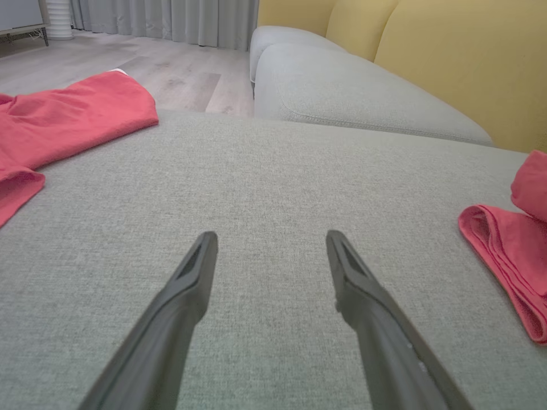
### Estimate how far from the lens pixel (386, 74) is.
105.4 cm.

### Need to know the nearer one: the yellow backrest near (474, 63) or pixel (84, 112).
Pixel (84, 112).

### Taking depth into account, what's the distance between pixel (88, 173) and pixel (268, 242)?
16.7 cm.

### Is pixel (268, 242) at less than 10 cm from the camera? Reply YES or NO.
NO.

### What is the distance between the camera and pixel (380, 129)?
64.9 cm.

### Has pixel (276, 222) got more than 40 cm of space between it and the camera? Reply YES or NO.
NO.

